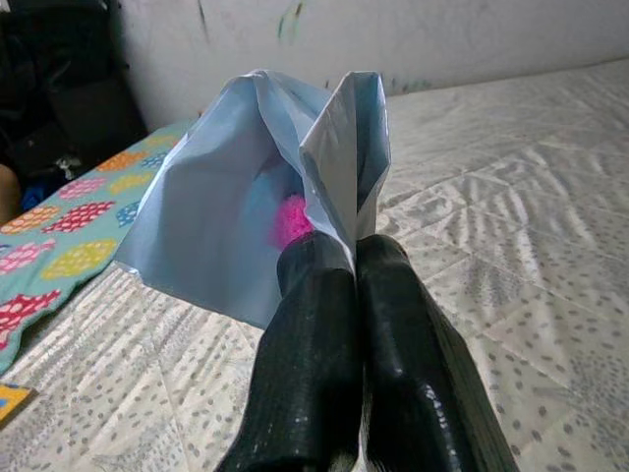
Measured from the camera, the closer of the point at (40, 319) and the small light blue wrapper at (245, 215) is the small light blue wrapper at (245, 215).
